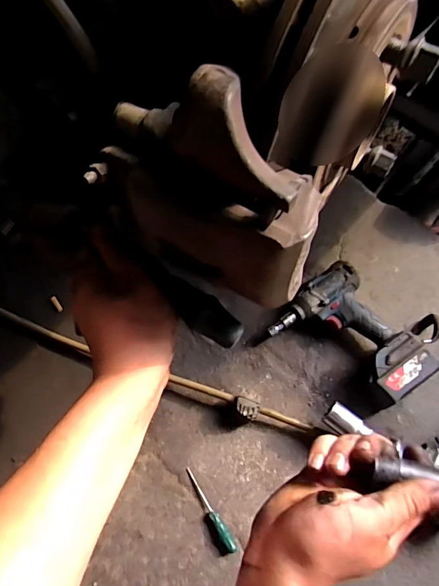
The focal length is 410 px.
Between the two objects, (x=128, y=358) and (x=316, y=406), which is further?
(x=316, y=406)

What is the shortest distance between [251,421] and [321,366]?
15.3cm

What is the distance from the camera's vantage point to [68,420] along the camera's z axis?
0.872 ft

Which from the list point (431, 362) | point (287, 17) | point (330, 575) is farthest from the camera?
point (431, 362)

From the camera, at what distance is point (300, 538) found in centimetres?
26.9

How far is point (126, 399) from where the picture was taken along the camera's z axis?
28.0 cm

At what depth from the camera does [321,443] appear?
34.1cm

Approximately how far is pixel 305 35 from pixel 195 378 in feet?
1.856

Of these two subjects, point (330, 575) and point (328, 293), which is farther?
point (328, 293)

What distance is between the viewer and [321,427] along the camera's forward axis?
0.644 meters

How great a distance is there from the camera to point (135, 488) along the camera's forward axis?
62.4 cm

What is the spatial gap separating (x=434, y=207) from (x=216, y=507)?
2.836 ft

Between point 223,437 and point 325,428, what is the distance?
161mm

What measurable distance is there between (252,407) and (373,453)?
1.097 ft

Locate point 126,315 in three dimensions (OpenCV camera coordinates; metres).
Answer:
(-0.066, 0.017, 0.290)

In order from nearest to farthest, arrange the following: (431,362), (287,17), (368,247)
(287,17) < (431,362) < (368,247)

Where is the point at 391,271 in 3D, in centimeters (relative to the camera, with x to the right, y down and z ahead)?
(30.5, -3.4, 76.4)

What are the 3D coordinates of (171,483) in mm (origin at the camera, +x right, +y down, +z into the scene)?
(-76, 303, 628)

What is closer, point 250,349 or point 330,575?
point 330,575

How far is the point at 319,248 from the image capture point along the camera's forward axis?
2.527 ft

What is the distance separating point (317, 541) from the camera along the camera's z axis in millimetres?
265

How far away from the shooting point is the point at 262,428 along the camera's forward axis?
0.663 metres

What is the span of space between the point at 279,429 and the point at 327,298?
0.228 meters
